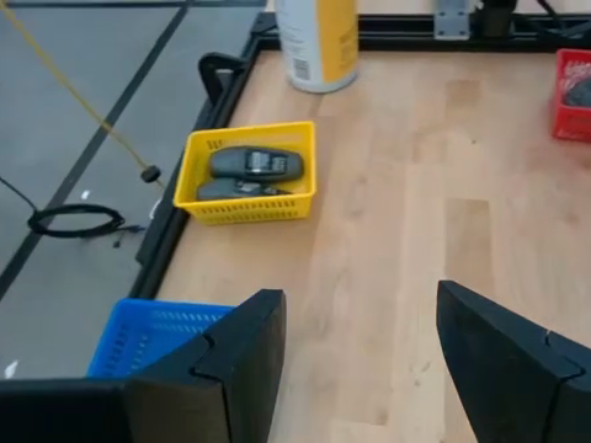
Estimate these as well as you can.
Operator: Give me the depth of the spot at pixel (458, 96).
Robot: The spot at pixel (458, 96) sits about 54.2 centimeters away.
Operator: Determine the distance from the spot at pixel (202, 230) to the spot at pixel (477, 62).
Robot: That's roughly 46.6 centimeters.
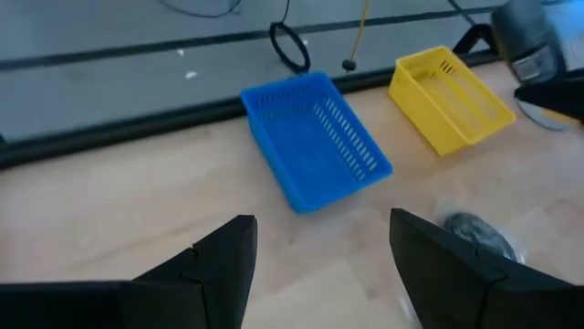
Operator: Give me the depth of the spot at pixel (250, 84).
Robot: The spot at pixel (250, 84) sits about 152.0 centimeters away.
Operator: Determine the distance from the spot at pixel (390, 98) to the spot at pixel (51, 35).
Robot: That's roughly 172.8 centimeters.
